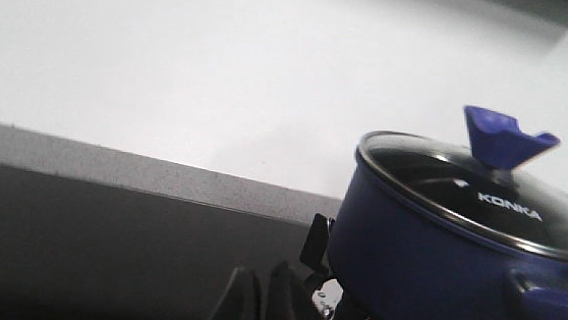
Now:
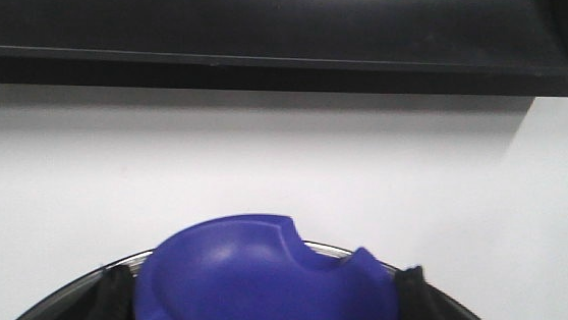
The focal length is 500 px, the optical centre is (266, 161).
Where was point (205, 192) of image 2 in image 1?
[306, 11]
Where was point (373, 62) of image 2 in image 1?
out of view
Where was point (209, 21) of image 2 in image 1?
out of view
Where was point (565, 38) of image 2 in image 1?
out of view
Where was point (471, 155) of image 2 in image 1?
[517, 43]
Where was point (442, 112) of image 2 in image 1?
out of view
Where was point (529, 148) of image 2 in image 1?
[565, 51]
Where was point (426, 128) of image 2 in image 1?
[488, 9]
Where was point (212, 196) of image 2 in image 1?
[310, 16]
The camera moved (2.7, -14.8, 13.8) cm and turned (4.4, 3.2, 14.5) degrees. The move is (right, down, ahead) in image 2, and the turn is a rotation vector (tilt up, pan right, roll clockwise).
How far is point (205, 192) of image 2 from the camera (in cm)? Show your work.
Match in image 1: (306, 11)
Lens distortion: small
With the camera's turn undone = (306, 11) rotated by (-4.4, -3.2, -14.5) degrees = (245, 50)
Disparity in y = 50 - 192 = -142 px
Pixels from centre = 50 - 161 = -111 px
Depth = (focal length * move down - pixels from centre * move ahead) / disparity = (500 * (-14.8) - (-111) * 13.8) / (-142) = (-7400 - (-1531.8)) / (-142) = -5868.2 / (-142) = 41.3 cm
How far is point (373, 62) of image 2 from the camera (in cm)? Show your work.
Match in image 1: out of view, so can't triangulate
Depth ~ 34.8 cm
